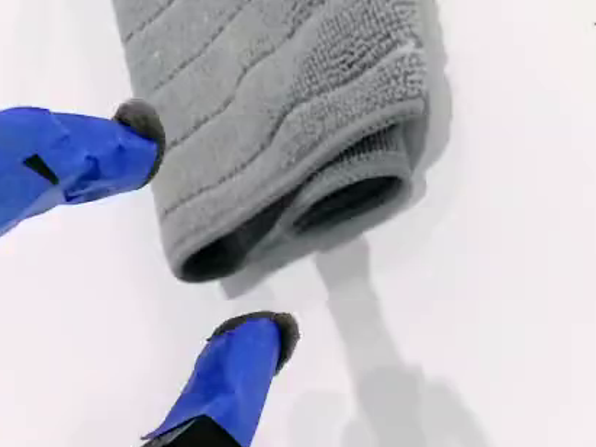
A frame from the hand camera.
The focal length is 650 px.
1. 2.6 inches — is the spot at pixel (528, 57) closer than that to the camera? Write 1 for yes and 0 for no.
0
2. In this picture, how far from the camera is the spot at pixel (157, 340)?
9.0 inches
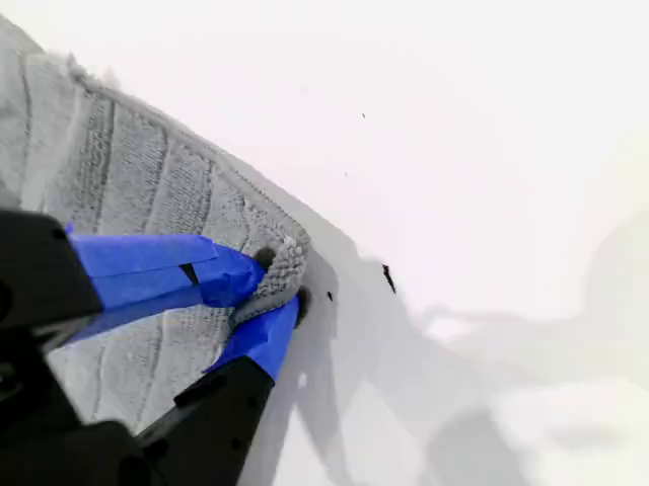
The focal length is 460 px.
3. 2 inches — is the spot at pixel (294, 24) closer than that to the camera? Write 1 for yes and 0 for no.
0
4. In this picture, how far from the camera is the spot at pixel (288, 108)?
6.2 inches
